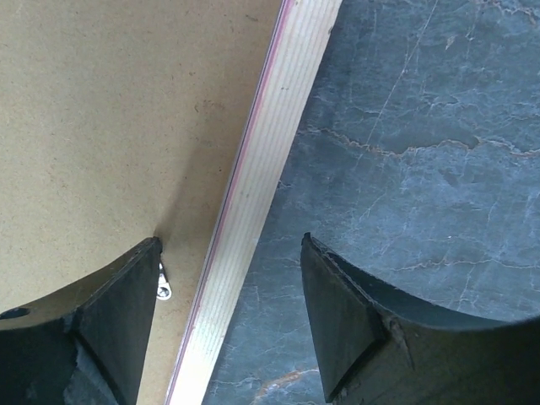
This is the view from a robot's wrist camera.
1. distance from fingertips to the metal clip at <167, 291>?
46 mm
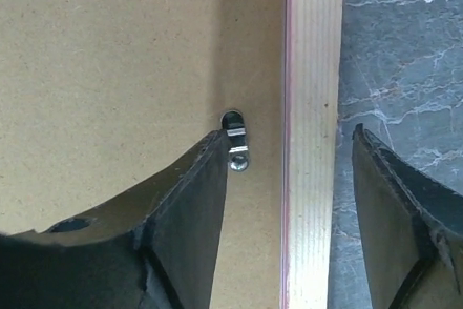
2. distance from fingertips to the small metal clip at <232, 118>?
24 mm
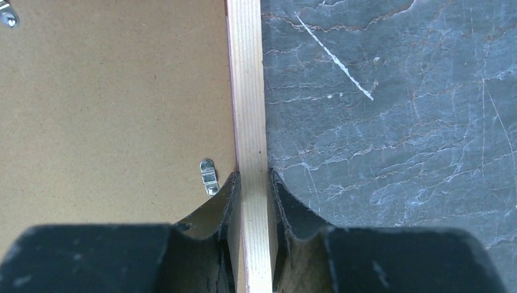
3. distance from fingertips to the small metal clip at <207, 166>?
28 mm
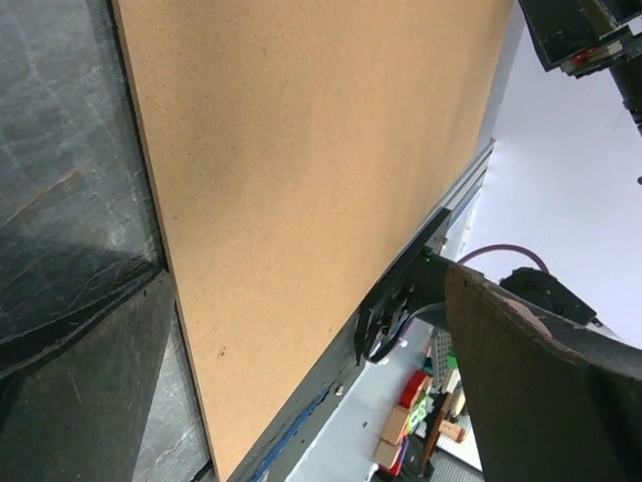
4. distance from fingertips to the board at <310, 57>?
83 mm
